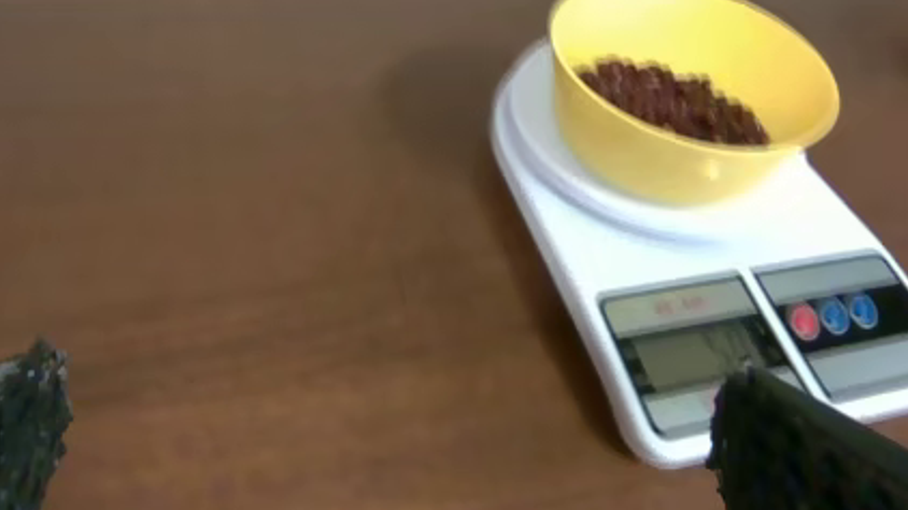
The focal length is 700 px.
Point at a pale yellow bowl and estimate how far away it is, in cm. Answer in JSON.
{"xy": [642, 18], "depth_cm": 35.8}
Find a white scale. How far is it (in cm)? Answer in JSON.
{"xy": [756, 280], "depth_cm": 29.2}
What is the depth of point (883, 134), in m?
0.41
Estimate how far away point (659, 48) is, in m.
0.36
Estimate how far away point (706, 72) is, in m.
0.35
